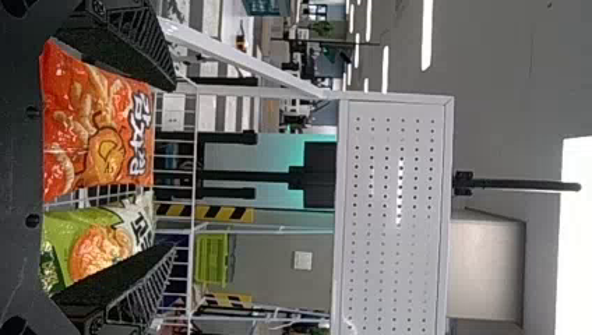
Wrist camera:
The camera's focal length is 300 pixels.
How far away from the viewer does the green bag at (91, 244) sit in centimetres? Leave out the unit. 33.1
How far away from the viewer does the orange bag at (98, 133) sit in centimetres? Leave out the unit. 32.7
How far away from the viewer does point (398, 176) sit in centimetres? Leave out the unit. 50.1
